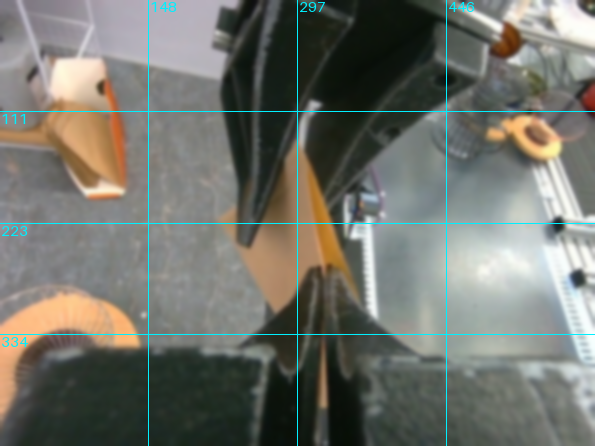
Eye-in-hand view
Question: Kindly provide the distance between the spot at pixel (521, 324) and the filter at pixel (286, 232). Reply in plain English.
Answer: From the spot at pixel (521, 324) to the filter at pixel (286, 232) it is 59.0 centimeters.

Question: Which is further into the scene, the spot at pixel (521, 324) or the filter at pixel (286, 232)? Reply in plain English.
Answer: In this photo, of the spot at pixel (521, 324) and the filter at pixel (286, 232), the more distant one is the spot at pixel (521, 324).

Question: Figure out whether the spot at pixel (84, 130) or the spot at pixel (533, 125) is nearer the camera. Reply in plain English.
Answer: Looking at the spot at pixel (533, 125) and the spot at pixel (84, 130), what sits nearer the lens is the spot at pixel (84, 130).

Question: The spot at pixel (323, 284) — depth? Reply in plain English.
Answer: Relative to the camera, the spot at pixel (323, 284) sits at a depth of 12.3 centimeters.

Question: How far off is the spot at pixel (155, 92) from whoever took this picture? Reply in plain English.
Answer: The spot at pixel (155, 92) has a depth from the camera of 72.1 centimeters.

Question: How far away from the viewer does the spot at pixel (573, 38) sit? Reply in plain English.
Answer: The distance between the lens and the spot at pixel (573, 38) is 110.4 centimeters.

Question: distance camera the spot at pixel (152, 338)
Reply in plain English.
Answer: The spot at pixel (152, 338) has a depth from the camera of 50.3 centimeters.

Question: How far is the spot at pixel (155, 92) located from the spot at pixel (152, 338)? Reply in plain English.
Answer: The distance separating the spot at pixel (155, 92) and the spot at pixel (152, 338) is roughly 43.5 centimeters.

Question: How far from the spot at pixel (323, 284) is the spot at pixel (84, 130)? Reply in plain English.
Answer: The 3D distance between the spot at pixel (84, 130) and the spot at pixel (323, 284) comes to 53.8 centimeters.

